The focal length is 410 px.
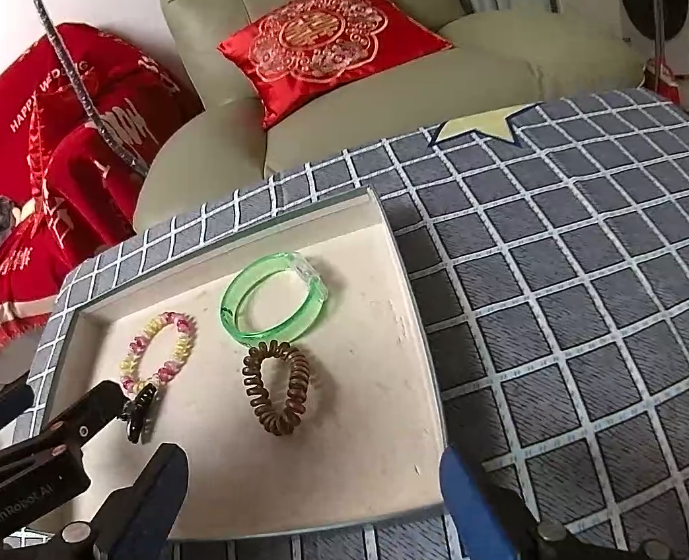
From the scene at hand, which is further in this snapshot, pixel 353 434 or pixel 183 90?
pixel 183 90

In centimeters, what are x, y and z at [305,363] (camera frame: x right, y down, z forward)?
(-2.2, 4.8, 22.9)

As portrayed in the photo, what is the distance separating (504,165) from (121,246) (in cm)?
41.1

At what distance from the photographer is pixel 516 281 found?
234 mm

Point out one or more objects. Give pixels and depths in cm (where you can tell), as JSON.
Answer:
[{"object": "checked cloth", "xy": [621, 356], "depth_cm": 18.1}, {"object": "black hair clip", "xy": [139, 409], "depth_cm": 24.3}, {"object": "green bangle", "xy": [274, 300]}, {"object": "brown coil hair tie", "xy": [277, 386]}, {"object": "cream tray", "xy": [409, 317]}]

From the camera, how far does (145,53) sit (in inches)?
45.79

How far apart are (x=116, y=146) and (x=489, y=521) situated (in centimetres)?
92.8

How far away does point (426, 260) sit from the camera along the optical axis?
266mm

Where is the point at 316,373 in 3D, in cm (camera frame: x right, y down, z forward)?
(-1.6, 5.5, 23.2)

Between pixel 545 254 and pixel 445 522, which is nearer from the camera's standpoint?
pixel 445 522

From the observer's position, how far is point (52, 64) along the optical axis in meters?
1.006

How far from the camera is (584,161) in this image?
11.19 inches

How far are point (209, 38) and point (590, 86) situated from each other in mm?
913

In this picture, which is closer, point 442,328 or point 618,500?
point 618,500

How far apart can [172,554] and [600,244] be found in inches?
13.04

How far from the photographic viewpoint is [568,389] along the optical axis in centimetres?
18.1

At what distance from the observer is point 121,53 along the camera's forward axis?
44.29 inches

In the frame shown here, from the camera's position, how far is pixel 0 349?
3.065 ft
